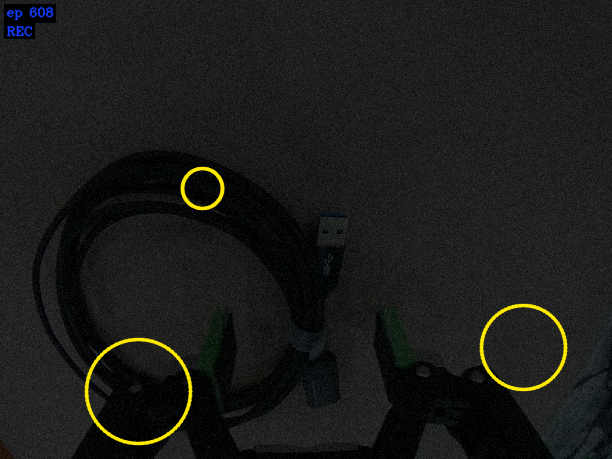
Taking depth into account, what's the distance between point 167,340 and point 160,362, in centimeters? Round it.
~2 centimeters.
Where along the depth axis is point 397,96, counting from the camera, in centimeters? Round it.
~13 centimeters.
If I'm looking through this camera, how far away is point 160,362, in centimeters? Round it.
~18 centimeters.
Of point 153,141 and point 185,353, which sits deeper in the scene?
Point 185,353.
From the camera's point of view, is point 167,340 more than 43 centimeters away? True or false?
False.
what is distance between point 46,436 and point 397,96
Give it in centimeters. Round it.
~41 centimeters.
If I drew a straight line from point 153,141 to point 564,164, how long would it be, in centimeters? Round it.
~19 centimeters.
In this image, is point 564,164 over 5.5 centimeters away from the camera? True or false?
True.
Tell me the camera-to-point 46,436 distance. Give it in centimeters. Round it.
~23 centimeters.
